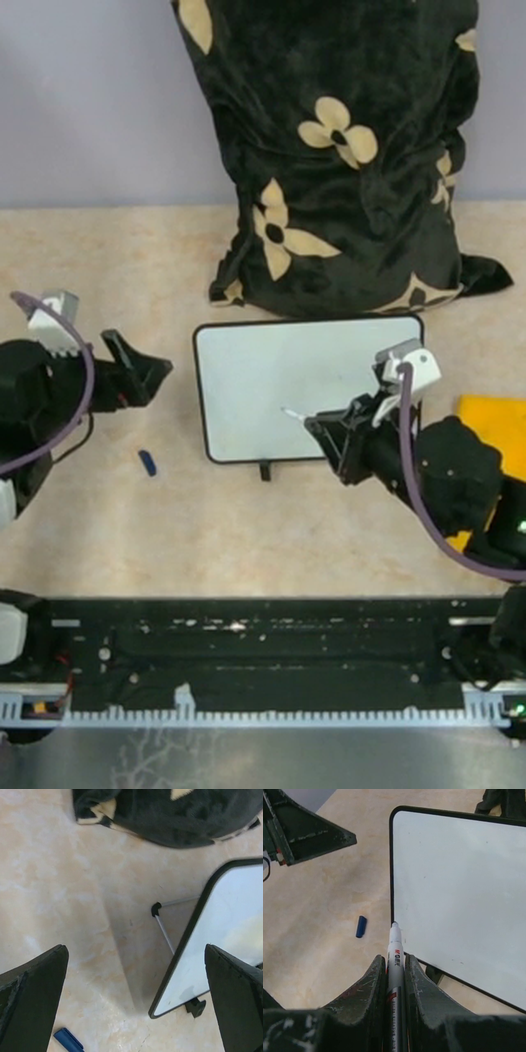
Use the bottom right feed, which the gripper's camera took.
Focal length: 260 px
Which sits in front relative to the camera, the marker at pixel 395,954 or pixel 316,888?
The marker at pixel 395,954.
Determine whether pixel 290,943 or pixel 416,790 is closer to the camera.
Pixel 290,943.
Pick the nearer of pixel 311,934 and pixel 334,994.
Pixel 334,994.
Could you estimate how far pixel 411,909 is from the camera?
~13.9 inches.
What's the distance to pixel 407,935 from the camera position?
~15.0 inches.
